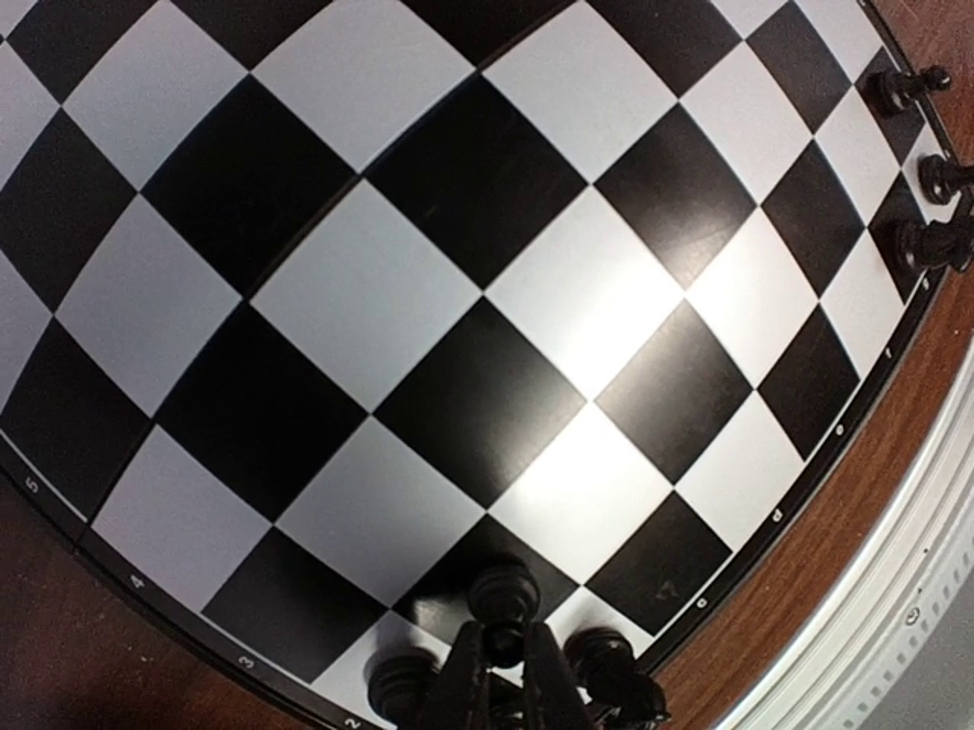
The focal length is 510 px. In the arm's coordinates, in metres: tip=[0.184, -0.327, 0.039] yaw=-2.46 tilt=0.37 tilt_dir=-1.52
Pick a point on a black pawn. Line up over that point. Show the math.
Black pawn: at (938, 244)
Spot straight below the gripper: (506, 645)
Offset right in the picture ≈ 0.128 m
Offset up in the picture ≈ 0.089 m
Picture right, in the arm's axes = (cos(yaw), sin(yaw)) = (cos(-2.46), sin(-2.46)) = (-0.777, -0.630)
Picture up, in the arm's axes = (-sin(yaw), cos(yaw)) = (0.630, -0.777)
Move = offset right × picture right + offset up × picture up = 0.128 × (-0.777, -0.630) + 0.089 × (0.630, -0.777) = (-0.043, -0.150) m
Target = tip + move = (0.184, -0.327) + (-0.043, -0.150) = (0.141, -0.477) m
Distance to move = √((-0.043)² + (-0.150)²) = 0.156 m
Lined up already (within 0.02 m)? 0.156 ≥ 0.02, so no
